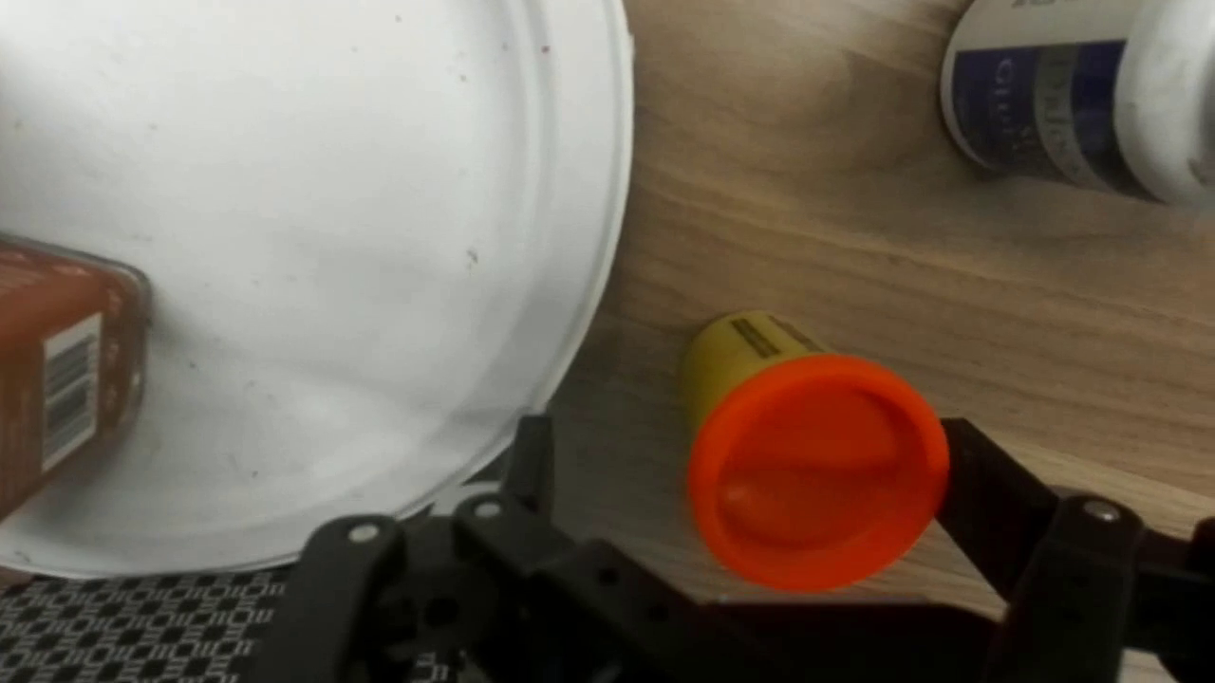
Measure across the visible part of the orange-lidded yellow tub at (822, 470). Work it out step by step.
Real size ≈ 4.9 cm
Edge pixels: (744, 578), (846, 356)
Apparent size = √((846 - 744)² + (578 - 356)²) = 244 px
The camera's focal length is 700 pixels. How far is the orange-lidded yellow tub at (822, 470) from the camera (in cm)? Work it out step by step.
Distance from the camera = focal length × real size / apparent size = 700 × 4.9 / 244 = 14.1 cm
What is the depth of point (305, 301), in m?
0.168
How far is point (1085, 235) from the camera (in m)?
0.179
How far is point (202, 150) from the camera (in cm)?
15.4
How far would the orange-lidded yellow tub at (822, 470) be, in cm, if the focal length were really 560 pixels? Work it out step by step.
Distance from the camera = focal length × real size / apparent size = 560 × 4.9 / 244 = 11.2 cm
